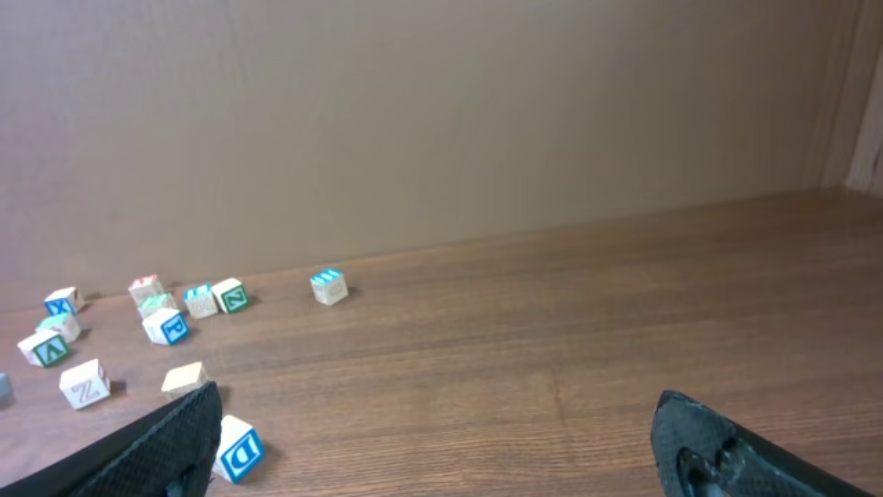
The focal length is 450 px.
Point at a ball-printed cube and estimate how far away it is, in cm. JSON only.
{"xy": [167, 329], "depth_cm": 50.0}
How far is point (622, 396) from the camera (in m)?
0.333
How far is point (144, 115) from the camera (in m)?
0.558
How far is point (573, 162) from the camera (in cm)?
59.3
